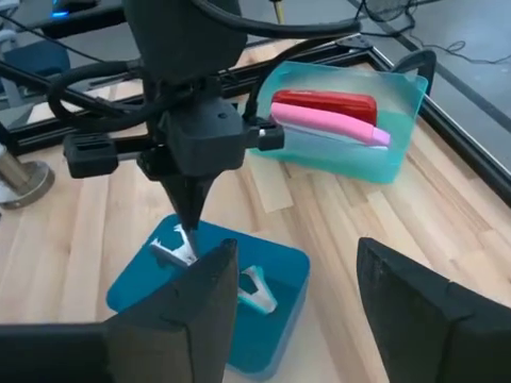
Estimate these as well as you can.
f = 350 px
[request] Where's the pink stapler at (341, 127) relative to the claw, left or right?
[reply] right
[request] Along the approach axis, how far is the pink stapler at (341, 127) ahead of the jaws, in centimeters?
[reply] 38.4
